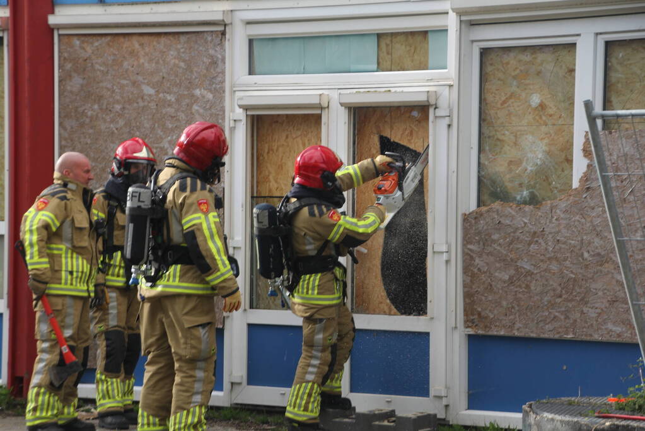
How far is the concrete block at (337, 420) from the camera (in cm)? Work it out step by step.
Opposite edges: (319, 416), (355, 416)
True size: about 27.9 cm
Apparent size = 355 - 319 = 36 px
Focal length: about 1900 px
Distance = focal length * true size / apparent size = 1900 * 27.9 / 36 = 1472.5 cm
